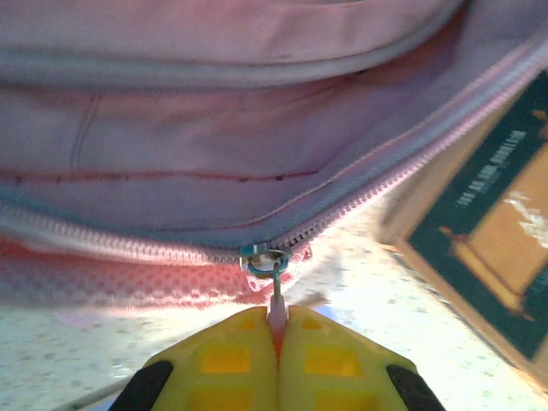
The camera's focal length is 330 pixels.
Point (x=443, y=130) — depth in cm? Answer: 12.5
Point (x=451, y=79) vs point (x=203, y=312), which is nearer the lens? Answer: point (x=451, y=79)
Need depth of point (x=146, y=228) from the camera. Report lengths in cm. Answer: 13.1
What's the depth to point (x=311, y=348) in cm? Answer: 7.0
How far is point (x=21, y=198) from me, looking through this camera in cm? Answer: 12.1
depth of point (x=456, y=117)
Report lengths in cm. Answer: 12.6
